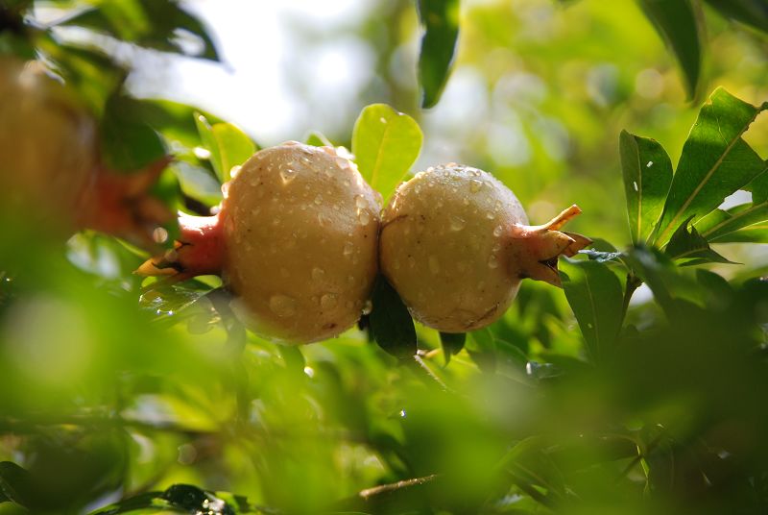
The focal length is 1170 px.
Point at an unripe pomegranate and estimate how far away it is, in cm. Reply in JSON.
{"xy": [288, 242], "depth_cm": 35.2}
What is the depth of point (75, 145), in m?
0.270
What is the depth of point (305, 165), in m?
0.366
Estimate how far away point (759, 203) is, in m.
0.362
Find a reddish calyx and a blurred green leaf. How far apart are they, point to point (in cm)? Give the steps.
Reddish calyx: at (125, 204), depth ~ 29.3 cm
Blurred green leaf: at (644, 183), depth ~ 36.9 cm
Difference across the image ~ 14.7 cm
Depth difference = 36.9 - 29.3 = 7.6 cm
Total distance = sqrt(difference across the image**2 + depth difference**2) = sqrt(14.7**2 + 7.6**2) = 16.5 cm
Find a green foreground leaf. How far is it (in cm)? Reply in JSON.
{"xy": [385, 146], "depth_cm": 40.7}
